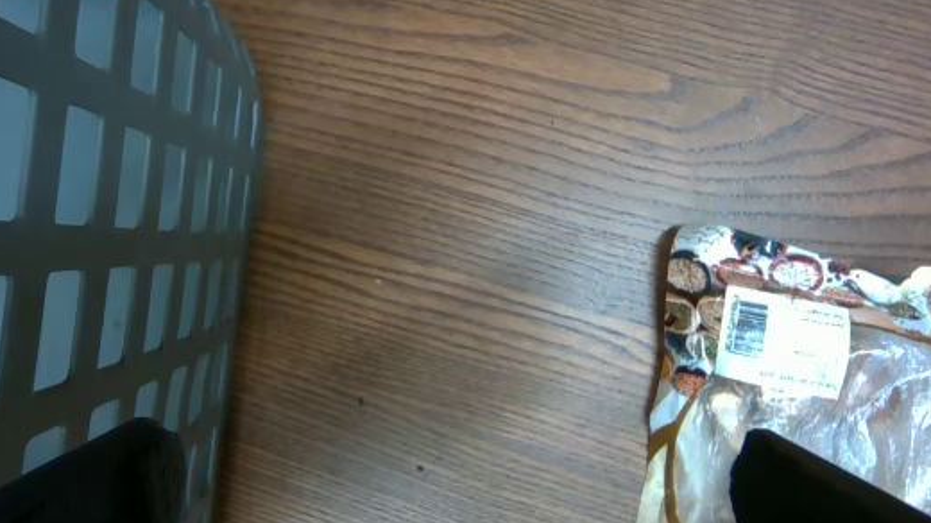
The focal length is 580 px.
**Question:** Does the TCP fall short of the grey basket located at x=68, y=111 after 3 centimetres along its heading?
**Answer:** Yes

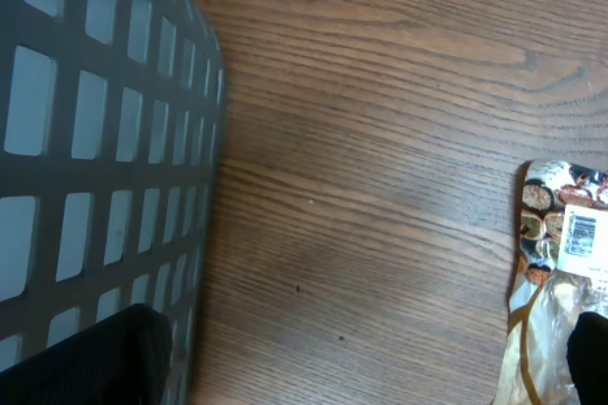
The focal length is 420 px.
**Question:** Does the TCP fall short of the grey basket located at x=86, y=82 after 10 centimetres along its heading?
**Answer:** No

